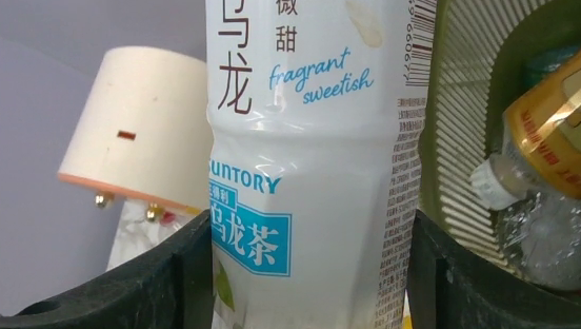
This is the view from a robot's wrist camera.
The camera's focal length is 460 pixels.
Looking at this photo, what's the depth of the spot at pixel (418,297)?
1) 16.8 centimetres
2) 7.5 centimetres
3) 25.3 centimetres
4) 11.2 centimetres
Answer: 4
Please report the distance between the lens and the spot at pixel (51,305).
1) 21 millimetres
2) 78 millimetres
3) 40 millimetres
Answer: 2
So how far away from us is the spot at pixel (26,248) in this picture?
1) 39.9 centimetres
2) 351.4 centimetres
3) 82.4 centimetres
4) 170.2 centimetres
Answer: 3
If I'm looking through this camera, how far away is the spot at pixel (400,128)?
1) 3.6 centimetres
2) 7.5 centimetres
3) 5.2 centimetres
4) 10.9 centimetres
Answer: 4
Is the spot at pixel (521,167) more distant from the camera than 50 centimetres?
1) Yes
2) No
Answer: 2
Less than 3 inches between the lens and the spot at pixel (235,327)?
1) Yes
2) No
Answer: 2
